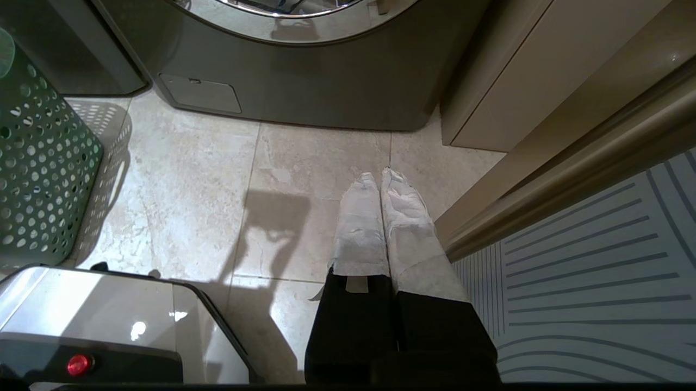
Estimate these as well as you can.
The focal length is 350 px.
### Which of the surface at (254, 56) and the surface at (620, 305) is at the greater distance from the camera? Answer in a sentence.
Ranking the surface at (254, 56) and the surface at (620, 305) by depth, the farther comes out as the surface at (254, 56).

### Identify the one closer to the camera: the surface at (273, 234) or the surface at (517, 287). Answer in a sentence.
Of the surface at (517, 287) and the surface at (273, 234), the one nearer the lens is the surface at (517, 287).

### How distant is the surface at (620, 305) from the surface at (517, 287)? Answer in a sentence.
A string stretched from the surface at (517, 287) to the surface at (620, 305) would measure 11.4 centimeters.

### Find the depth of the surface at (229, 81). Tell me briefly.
The depth of the surface at (229, 81) is 73.6 centimeters.

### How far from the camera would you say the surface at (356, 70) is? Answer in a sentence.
The surface at (356, 70) lies at roughly 67.2 centimeters from the camera.

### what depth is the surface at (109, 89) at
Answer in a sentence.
The surface at (109, 89) appears at a camera distance of 83.4 centimeters.

